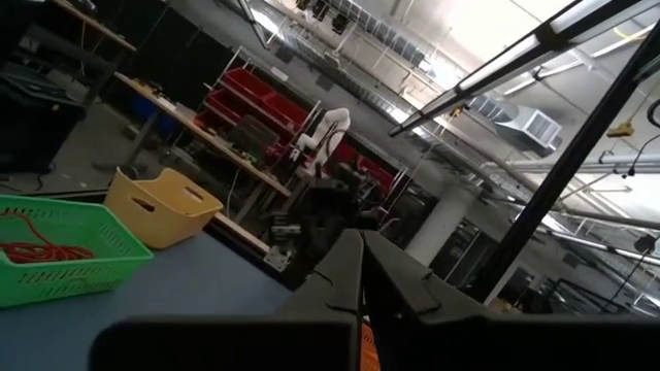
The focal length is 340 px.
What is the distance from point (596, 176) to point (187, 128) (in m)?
4.235

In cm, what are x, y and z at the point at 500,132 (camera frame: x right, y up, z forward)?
(191.8, 63.8, 377.7)

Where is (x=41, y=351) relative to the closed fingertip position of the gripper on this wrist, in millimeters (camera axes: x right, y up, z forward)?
(-259, -121, 174)

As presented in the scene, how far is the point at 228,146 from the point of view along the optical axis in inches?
115.54

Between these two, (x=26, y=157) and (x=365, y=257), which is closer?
(x=365, y=257)

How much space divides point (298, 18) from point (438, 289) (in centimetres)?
456.5

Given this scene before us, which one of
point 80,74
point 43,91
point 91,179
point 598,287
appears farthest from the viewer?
point 598,287

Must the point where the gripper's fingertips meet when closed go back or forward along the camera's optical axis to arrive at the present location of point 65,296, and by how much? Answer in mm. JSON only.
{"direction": "forward", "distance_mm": 235}

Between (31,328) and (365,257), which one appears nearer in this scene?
(365,257)

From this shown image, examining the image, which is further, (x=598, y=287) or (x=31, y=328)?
(x=598, y=287)

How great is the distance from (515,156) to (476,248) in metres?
1.420

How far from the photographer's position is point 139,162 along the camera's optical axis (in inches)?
135.76

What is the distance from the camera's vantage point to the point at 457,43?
10.729ft

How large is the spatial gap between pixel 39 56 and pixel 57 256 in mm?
3708

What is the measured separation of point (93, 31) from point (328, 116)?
8.397 ft

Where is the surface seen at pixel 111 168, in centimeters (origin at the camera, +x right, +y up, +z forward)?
(-201.4, 18.3, 302.8)

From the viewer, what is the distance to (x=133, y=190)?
1.682ft

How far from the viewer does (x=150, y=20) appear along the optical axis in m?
3.882

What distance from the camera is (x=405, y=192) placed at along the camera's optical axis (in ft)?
15.733

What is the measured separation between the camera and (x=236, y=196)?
322.7cm

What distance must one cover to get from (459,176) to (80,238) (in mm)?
4938

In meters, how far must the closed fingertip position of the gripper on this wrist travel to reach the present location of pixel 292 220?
0.474

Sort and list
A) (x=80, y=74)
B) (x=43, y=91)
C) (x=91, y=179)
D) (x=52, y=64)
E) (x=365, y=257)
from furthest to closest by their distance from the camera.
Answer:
(x=80, y=74), (x=52, y=64), (x=91, y=179), (x=43, y=91), (x=365, y=257)

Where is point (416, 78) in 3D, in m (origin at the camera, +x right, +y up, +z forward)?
(1.029, 1.343, 4.078)

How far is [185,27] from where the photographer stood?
157.26 inches

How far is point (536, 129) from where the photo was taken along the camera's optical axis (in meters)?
3.451

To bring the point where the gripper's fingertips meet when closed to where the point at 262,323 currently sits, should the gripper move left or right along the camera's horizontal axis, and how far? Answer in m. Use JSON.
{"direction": "left", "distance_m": 0.018}
